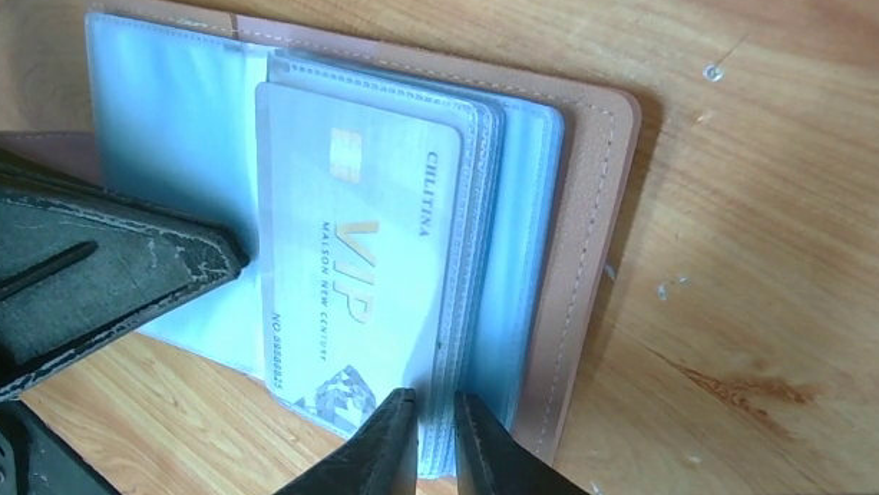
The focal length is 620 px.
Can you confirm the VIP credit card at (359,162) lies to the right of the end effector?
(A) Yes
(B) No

B

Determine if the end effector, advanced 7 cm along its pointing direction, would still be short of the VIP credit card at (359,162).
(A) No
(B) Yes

A

